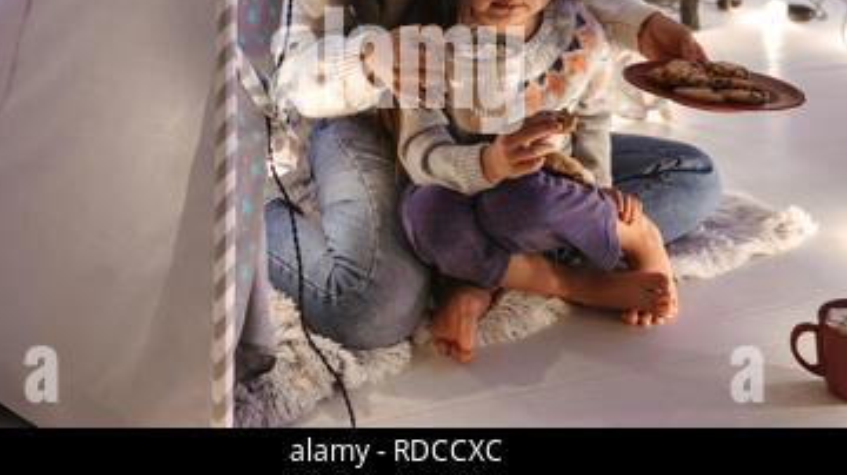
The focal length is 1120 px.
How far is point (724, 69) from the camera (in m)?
1.321
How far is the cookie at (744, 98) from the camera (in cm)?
126.5
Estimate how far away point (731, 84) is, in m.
1.291
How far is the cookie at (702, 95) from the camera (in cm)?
126.5
